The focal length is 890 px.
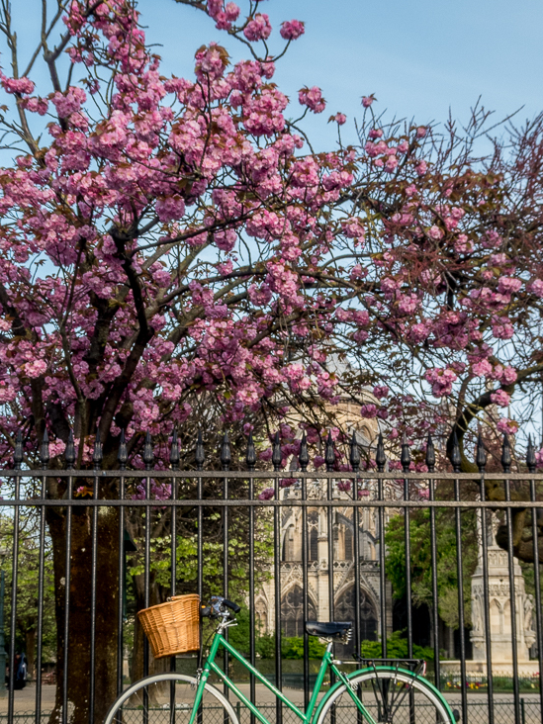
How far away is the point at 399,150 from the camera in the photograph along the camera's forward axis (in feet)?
36.7

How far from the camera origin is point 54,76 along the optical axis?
10.5 m

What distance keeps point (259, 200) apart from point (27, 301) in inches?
113

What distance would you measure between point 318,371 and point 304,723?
5.64 m

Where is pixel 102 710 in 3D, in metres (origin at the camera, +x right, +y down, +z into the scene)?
(-1.76, 3.63, 9.24)

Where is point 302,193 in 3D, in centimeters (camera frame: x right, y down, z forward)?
(32, -175, 930)

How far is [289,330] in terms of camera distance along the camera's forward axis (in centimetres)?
1024

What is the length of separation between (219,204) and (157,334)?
3.62 meters

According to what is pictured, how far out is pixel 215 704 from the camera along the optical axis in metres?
6.59

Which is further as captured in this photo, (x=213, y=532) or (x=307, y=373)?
(x=213, y=532)

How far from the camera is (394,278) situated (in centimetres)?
963

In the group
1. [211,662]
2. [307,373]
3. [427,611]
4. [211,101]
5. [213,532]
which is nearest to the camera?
[211,662]

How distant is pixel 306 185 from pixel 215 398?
10.0 ft

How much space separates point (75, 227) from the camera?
901cm

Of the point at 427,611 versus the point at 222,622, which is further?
the point at 427,611

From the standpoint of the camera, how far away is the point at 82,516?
985 cm

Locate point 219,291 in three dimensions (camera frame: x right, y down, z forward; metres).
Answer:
(-0.65, -0.88, 11.15)

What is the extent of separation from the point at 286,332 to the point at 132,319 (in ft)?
7.23

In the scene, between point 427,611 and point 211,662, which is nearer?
point 211,662

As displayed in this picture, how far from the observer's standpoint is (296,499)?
254 inches

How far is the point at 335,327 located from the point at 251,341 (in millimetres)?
1151

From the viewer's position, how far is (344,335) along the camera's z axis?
34.8 ft

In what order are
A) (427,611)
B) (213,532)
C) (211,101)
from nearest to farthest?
1. (211,101)
2. (213,532)
3. (427,611)
